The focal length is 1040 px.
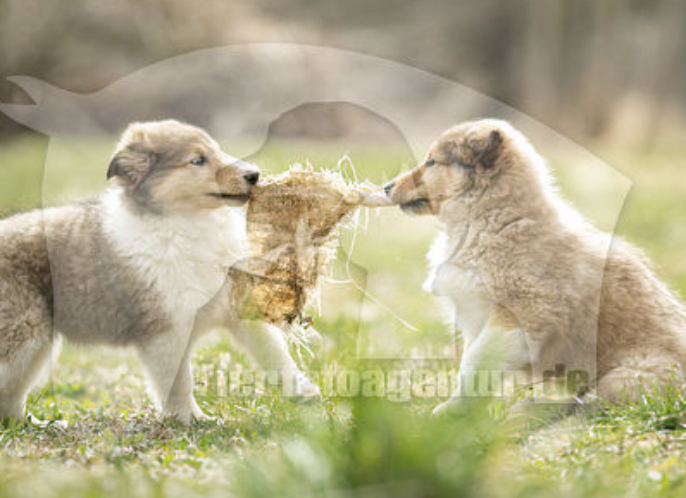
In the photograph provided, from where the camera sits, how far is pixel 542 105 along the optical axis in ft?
70.4

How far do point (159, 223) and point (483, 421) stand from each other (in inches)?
79.6

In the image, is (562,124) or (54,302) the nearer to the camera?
(54,302)

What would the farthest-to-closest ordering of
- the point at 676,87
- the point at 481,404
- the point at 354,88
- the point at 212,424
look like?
the point at 676,87 > the point at 354,88 > the point at 212,424 > the point at 481,404

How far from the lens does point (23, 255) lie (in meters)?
5.21

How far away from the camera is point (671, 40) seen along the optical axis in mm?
20481

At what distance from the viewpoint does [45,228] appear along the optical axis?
5.34m

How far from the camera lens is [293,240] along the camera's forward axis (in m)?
5.13

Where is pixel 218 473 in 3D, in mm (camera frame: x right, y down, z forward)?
(-485, 869, 4008)

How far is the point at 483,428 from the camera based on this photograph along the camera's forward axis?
12.8 feet

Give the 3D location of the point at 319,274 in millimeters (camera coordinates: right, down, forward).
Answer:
(-116, 129, 5200)

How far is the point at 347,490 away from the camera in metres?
3.25

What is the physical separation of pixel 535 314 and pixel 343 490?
1.95 meters

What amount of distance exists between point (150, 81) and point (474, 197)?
11.4 metres

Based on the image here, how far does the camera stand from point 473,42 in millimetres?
28195

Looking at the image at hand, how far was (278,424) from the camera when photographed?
15.5ft

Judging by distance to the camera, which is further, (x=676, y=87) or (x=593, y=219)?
(x=676, y=87)

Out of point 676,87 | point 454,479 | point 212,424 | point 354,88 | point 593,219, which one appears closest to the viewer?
point 454,479

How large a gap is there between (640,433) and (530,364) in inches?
24.9

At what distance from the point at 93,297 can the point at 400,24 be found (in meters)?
23.0

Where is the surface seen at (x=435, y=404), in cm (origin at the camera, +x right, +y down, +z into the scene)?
(46, 77, 518)

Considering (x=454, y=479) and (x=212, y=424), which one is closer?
(x=454, y=479)

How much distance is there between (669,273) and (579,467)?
6228mm
